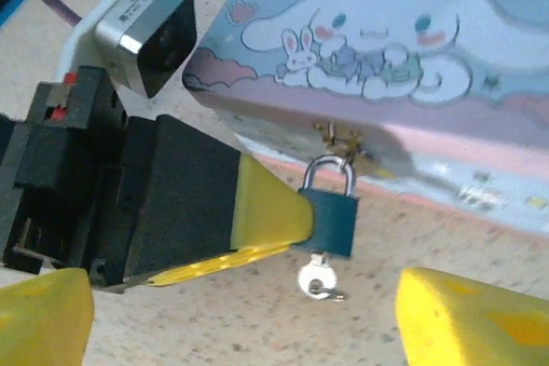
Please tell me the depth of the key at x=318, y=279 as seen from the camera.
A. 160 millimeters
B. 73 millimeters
A
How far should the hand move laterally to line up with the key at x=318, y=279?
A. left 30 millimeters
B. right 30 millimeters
B
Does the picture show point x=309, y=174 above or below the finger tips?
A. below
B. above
B
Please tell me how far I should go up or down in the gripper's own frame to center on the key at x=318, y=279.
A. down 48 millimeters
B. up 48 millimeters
A
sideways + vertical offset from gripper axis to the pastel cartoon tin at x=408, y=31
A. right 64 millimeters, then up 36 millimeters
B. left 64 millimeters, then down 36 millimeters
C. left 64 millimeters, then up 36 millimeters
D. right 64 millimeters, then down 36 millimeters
A
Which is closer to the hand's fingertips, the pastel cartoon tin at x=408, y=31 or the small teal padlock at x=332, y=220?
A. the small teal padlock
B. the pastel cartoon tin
A
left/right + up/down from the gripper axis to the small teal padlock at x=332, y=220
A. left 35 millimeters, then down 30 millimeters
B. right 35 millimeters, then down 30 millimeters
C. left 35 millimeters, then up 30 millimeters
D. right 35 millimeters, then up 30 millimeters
B
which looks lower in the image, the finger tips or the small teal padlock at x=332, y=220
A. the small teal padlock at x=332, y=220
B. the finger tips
B
